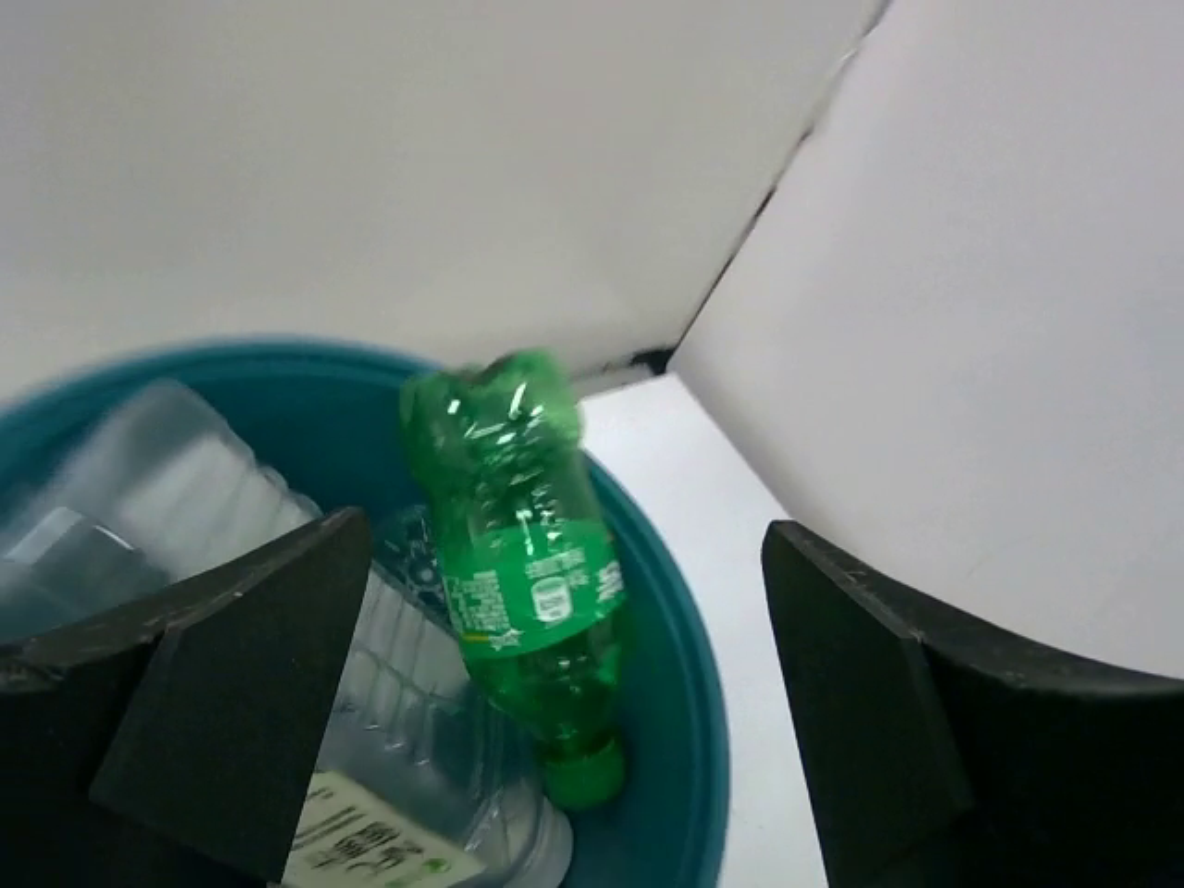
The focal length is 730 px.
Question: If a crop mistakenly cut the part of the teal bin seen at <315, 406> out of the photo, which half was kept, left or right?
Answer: right

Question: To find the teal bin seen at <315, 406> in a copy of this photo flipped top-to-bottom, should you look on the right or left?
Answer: left

